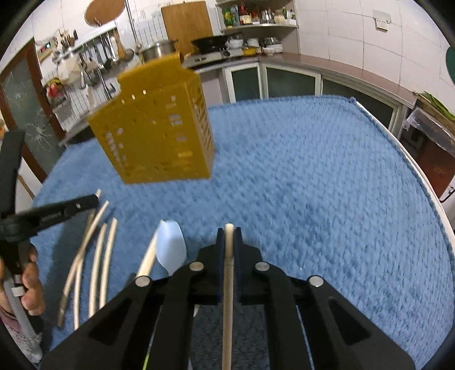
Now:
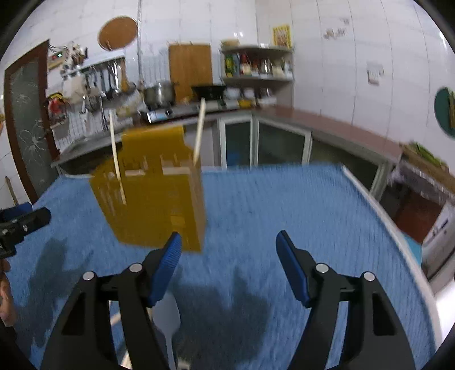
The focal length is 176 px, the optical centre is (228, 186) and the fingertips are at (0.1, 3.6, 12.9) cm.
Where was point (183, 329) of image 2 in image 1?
[191, 262]
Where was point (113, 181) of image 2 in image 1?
[111, 114]
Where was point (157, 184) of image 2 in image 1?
[154, 102]
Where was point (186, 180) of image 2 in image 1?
[184, 92]
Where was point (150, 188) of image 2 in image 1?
[147, 109]
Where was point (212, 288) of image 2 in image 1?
[222, 213]
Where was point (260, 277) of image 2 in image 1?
[275, 196]
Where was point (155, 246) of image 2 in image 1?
[160, 180]
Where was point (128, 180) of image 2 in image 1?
[125, 105]
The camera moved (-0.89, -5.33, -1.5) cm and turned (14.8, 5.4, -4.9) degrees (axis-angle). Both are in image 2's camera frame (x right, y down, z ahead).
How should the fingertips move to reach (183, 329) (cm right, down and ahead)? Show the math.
Match in image 1: (191, 262)
Lens distortion: too large to triangulate
Depth by eye: about 14.7 cm
Right of the camera: about -5.1 cm
Down from the camera: about 16.3 cm
From the fingertips = (right, down, depth) - fingertips = (-5.1, 16.3, 14.7) - (0.1, 3.6, 12.9) = (-5.2, 12.7, 1.8) cm
Between the fingers? no
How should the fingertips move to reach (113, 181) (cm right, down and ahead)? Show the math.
Match in image 1: (111, 114)
Lens distortion: too large to triangulate
Depth by eye: about 18.0 cm
Right of the camera: about -13.9 cm
Down from the camera: about -0.7 cm
From the fingertips = (right, down, depth) - fingertips = (-13.9, -0.7, 18.0) - (0.1, 3.6, 12.9) = (-14.0, -4.3, 5.1) cm
Between the fingers? no
